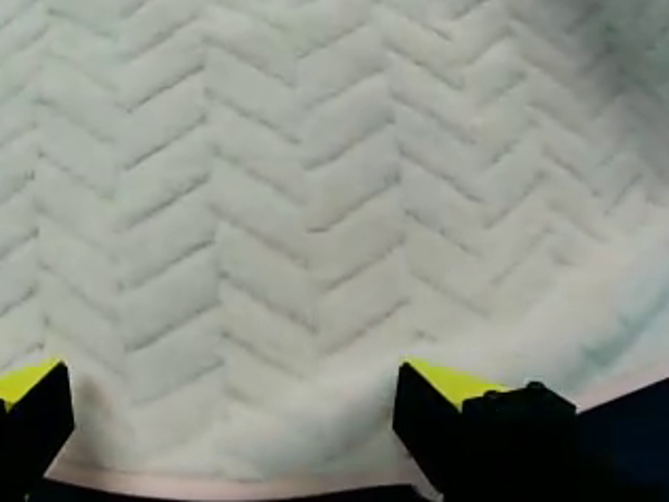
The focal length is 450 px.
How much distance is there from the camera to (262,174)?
0.383 feet

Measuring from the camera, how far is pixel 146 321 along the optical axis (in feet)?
0.359

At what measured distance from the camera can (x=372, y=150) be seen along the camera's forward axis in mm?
123

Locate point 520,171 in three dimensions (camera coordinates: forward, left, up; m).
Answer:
(0.133, -0.060, 0.023)

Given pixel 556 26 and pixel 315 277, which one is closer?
pixel 315 277

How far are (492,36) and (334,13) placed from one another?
56 mm

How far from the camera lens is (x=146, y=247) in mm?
110

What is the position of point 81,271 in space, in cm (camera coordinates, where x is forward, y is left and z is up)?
(10.6, 6.7, -0.7)

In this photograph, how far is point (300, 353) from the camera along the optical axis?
117 millimetres

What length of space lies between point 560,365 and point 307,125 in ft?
0.367

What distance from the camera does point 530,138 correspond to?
0.440 feet

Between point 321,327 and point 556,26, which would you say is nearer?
point 321,327

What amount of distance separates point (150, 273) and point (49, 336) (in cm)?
3.5

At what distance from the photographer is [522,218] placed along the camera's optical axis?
0.132 meters

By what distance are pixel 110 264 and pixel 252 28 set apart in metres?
0.079

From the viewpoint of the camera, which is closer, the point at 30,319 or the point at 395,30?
the point at 30,319

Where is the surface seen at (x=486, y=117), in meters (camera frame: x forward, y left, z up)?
(0.131, -0.049, 0.040)

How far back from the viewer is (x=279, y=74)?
118mm

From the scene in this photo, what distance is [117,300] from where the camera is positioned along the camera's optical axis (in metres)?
0.108

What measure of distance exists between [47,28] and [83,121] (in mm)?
37
